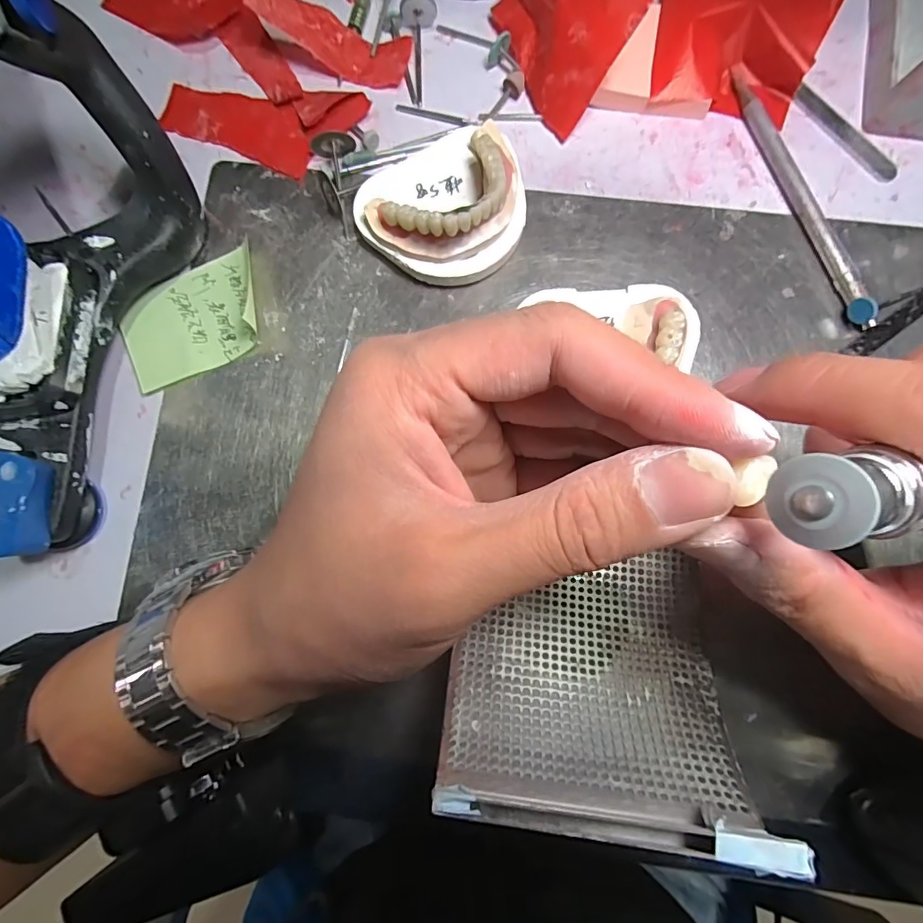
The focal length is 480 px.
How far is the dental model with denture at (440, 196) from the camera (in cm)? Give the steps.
Edge pixels: (364, 241), (517, 159)
Actual size ≈ 7.7 cm
Apparent size = √((517 − 364)² + (241 − 159)²) = 174 px
Distance = focal length × actual size / apparent size = 480 × 7.7 / 174 = 21.2 cm
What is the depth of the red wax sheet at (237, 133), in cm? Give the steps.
Edge pixels: (169, 97), (309, 149)
Actual size ≈ 7.5 cm
Apparent size = √((309 − 169)² + (149 − 97)²) = 149 px
Distance = focal length × actual size / apparent size = 480 × 7.5 / 149 = 24.2 cm
